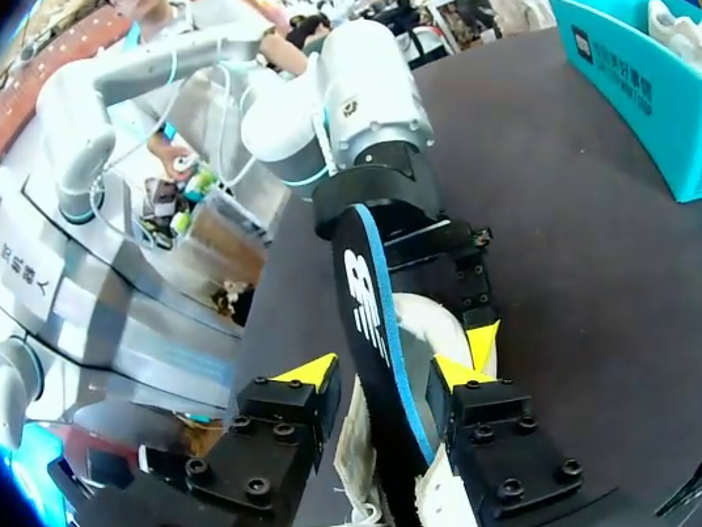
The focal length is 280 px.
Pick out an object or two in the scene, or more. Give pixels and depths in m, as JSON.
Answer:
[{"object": "insole", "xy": [369, 289], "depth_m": 0.131}]

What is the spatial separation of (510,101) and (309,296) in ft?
1.420

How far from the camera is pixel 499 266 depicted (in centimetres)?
23.5

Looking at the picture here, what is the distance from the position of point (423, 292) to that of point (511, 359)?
0.115m

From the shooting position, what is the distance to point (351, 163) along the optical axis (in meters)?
0.237

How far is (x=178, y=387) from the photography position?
59.0cm

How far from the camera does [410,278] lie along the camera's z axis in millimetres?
297

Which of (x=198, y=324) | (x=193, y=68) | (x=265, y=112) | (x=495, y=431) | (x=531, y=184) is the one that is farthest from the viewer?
(x=198, y=324)

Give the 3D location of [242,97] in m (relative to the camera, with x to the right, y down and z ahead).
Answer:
(-0.212, -0.303, 0.420)

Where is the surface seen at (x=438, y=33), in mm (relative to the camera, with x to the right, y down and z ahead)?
(338, -994, 838)

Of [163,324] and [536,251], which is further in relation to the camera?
[163,324]

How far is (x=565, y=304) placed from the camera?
178 millimetres

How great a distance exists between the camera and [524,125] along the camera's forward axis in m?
0.286

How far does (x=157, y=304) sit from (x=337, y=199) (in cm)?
69.3

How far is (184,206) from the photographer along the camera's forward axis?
6.077 feet

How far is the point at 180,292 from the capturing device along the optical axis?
71.2cm

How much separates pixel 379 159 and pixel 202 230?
77.22 inches
